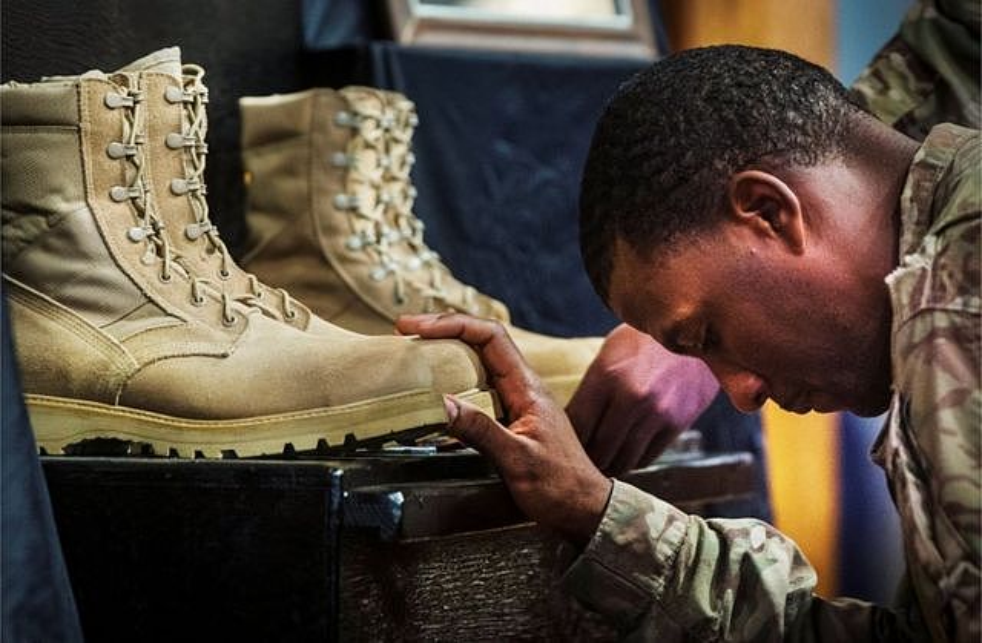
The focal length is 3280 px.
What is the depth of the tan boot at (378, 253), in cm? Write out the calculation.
Edge pixels: (245, 219), (601, 339)
Actual size ≈ 29.1 cm
Apparent size = √((601 - 245)² + (339 - 219)²) = 376 px
Depth = focal length · actual size / apparent size = 3280 · 29.1 / 376 = 253.9 cm
